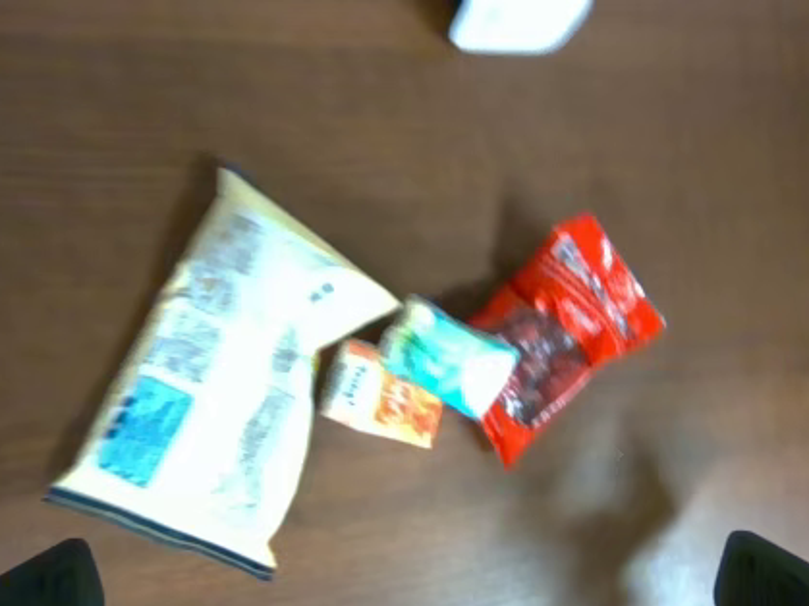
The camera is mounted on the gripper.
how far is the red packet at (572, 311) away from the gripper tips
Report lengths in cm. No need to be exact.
37

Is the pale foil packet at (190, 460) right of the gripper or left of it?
left

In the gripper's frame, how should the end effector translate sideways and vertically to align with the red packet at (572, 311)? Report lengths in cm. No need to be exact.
right 11 and down 10

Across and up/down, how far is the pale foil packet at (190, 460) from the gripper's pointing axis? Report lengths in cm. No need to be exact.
left 13 and down 15

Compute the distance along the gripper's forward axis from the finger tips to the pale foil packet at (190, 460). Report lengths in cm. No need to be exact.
23

